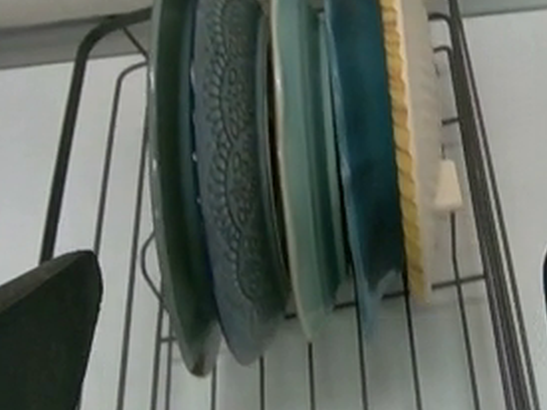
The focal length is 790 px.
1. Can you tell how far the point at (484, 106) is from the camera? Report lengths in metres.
0.508 m
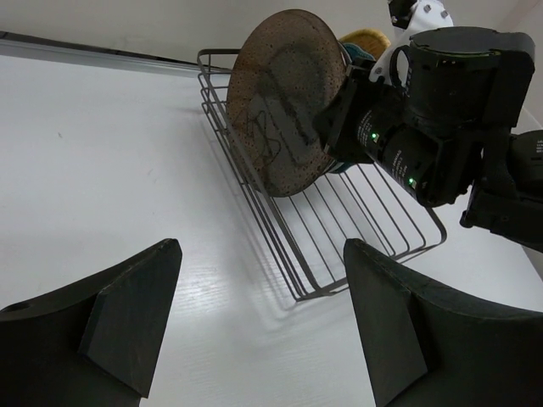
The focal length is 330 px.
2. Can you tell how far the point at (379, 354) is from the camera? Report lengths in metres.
0.103 m
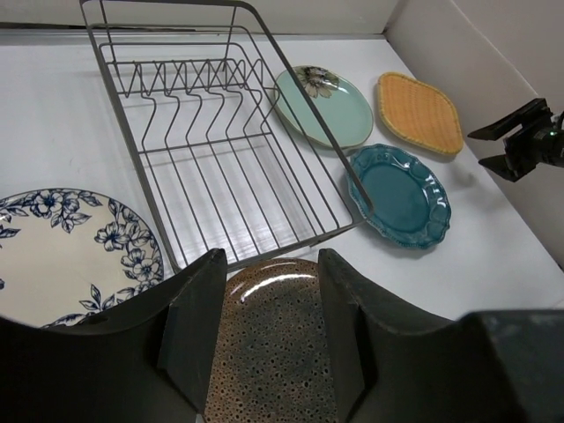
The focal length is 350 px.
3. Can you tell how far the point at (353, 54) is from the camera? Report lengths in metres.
0.779 m
